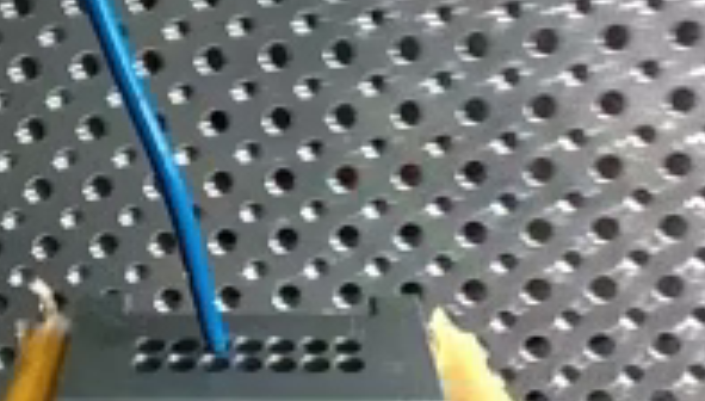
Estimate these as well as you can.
the depth at the black connector near column 248, row 399? 107 mm
the depth at pixel column 603, row 223? 352 mm
the depth at pixel column 220, row 184? 349 mm
the depth at pixel column 431, row 195? 346 mm
the depth at pixel column 624, row 252? 352 mm
the depth at pixel column 581, row 213? 348 mm
